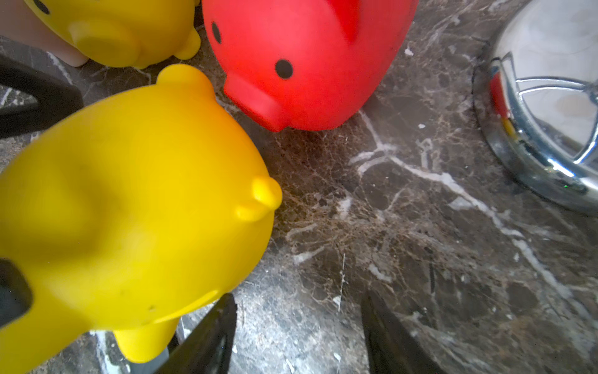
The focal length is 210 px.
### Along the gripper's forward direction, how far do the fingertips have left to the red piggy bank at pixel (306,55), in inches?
1.3 in

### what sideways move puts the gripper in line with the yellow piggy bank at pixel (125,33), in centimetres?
11.4 cm to the left

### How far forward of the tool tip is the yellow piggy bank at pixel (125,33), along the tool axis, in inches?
4.0 in

